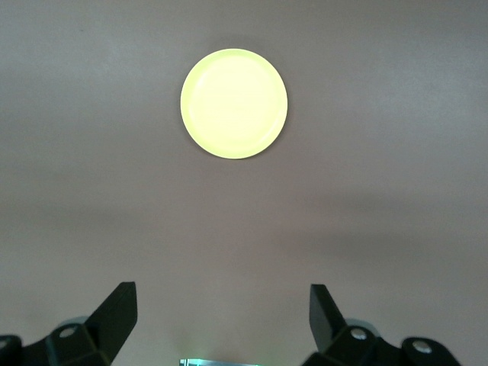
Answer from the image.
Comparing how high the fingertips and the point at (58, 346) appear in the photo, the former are higher.
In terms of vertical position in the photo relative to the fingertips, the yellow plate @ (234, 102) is further up.
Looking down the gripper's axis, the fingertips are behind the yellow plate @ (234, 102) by 38.0 cm.
